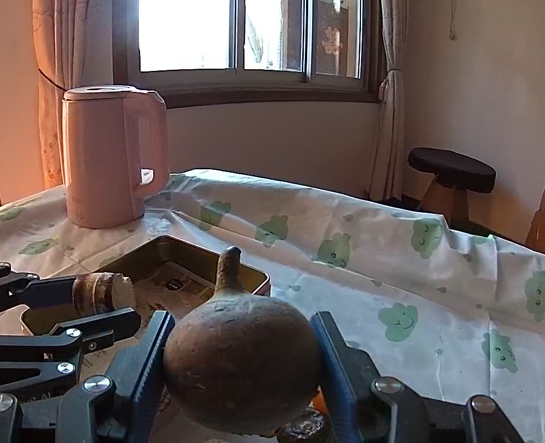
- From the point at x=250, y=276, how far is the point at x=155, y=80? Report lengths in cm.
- about 117.8 cm
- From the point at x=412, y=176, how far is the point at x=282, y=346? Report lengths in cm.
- about 252.6 cm
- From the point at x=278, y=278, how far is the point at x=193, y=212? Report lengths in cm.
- about 19.4 cm
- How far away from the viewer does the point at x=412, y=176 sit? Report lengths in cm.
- about 235.1 cm
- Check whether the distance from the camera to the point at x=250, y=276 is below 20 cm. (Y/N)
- N
